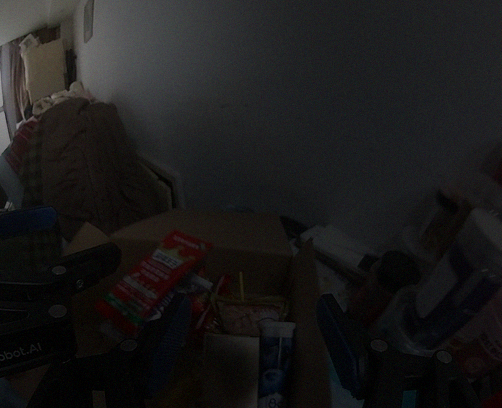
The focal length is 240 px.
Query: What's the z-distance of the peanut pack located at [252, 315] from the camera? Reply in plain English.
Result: The camera's distance to the peanut pack located at [252, 315] comes out to 8.0 inches.
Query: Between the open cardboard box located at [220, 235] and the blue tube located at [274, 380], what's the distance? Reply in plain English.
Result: Going straight from the open cardboard box located at [220, 235] to the blue tube located at [274, 380] covers 7.3 inches.
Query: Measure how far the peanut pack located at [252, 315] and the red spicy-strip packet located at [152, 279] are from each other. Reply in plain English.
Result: As the crow flies, the peanut pack located at [252, 315] to the red spicy-strip packet located at [152, 279] is 4.0 inches.
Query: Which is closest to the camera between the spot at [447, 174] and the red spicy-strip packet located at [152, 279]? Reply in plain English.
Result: Between the spot at [447, 174] and the red spicy-strip packet located at [152, 279], the one that comes first in depth is the red spicy-strip packet located at [152, 279].
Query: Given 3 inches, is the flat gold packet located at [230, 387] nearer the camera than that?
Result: no
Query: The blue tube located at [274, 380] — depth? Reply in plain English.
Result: The estimated depth of the blue tube located at [274, 380] from the camera is 6.3 inches.
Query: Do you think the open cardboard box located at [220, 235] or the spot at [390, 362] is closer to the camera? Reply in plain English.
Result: Looking at the open cardboard box located at [220, 235] and the spot at [390, 362], what sits nearer the lens is the spot at [390, 362].
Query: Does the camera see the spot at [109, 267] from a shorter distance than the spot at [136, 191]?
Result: yes
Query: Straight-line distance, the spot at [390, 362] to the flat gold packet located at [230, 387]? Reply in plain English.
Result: Going straight from the spot at [390, 362] to the flat gold packet located at [230, 387] covers 5.3 inches.
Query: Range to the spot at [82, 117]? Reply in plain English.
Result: Measured from the camera, the spot at [82, 117] is 22.2 inches away.
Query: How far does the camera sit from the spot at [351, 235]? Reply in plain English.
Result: Along the camera's viewing axis, the spot at [351, 235] is 16.0 inches out.
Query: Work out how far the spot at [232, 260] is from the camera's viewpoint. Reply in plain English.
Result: In this image, the depth of the spot at [232, 260] is roughly 10.7 inches.
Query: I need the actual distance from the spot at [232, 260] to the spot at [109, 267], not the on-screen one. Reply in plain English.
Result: The spot at [232, 260] and the spot at [109, 267] sit about 6.8 inches from each other.
